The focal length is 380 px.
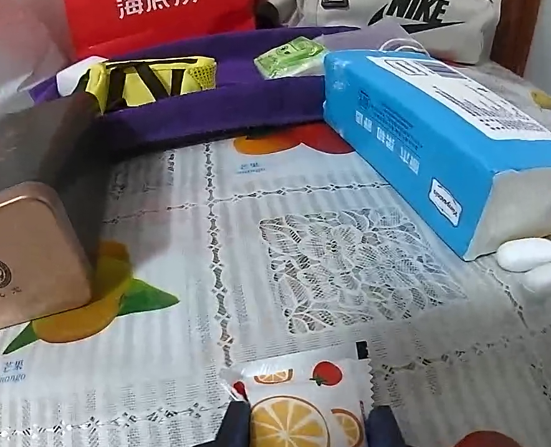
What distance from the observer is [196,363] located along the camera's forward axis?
132mm

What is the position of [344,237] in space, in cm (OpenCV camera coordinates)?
(3.3, 0.6, 18.3)

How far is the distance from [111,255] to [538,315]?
0.685ft

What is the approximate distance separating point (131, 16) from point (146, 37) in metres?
0.04

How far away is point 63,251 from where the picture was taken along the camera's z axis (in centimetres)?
14.0

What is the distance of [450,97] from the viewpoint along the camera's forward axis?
7.25 inches

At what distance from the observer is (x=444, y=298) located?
5.93 inches

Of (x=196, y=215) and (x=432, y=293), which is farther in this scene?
(x=196, y=215)

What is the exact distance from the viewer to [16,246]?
5.11 inches

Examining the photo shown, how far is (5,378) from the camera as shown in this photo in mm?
127

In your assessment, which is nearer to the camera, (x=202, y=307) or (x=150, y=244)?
(x=202, y=307)

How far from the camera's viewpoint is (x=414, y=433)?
10.7 cm

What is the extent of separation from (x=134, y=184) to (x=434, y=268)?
17.9cm

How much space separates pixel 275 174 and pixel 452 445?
6.79 inches

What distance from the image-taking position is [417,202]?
0.632 ft

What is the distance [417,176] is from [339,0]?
35.7 centimetres

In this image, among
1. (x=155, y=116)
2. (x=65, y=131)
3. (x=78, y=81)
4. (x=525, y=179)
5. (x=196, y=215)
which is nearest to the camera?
(x=525, y=179)

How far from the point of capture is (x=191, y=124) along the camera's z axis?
24.8cm

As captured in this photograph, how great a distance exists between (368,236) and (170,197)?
0.370 feet

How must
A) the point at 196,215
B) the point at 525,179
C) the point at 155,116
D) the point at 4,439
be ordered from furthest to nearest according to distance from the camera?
the point at 155,116 → the point at 196,215 → the point at 525,179 → the point at 4,439

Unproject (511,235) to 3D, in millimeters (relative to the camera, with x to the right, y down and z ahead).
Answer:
(118, 0, 168)

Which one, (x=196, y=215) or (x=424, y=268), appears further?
(x=196, y=215)

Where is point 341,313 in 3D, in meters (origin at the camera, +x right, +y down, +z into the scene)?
(0.026, 0.035, 0.147)
